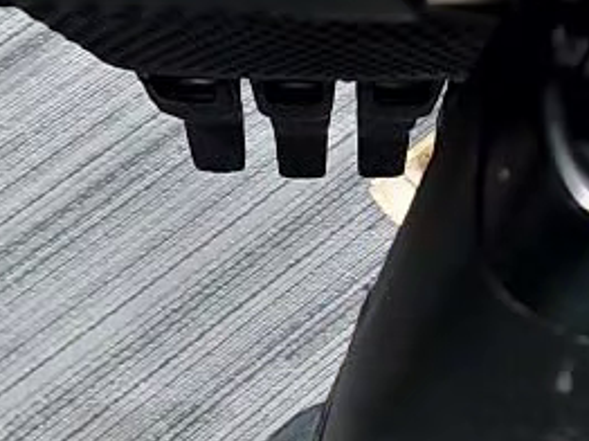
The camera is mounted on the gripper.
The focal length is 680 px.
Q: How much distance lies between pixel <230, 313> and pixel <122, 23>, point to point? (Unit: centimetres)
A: 54.0 centimetres
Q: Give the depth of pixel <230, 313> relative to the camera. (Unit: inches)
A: 23.6 inches
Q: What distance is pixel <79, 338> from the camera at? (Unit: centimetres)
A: 59.5 centimetres
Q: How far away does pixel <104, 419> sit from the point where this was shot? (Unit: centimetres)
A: 58.2 centimetres
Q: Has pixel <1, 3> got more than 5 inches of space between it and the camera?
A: no
